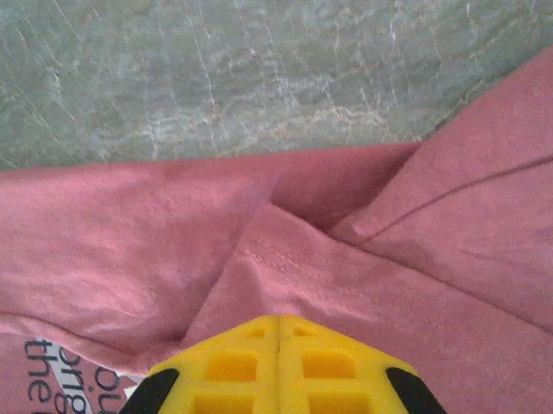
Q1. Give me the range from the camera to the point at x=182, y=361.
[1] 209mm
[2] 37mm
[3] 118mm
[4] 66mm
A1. [4] 66mm

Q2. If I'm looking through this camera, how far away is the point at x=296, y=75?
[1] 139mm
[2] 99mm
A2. [1] 139mm

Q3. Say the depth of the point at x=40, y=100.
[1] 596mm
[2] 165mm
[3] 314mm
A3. [2] 165mm

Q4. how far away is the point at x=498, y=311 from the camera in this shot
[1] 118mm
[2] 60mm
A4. [1] 118mm

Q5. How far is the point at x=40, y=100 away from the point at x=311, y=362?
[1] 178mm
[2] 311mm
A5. [1] 178mm

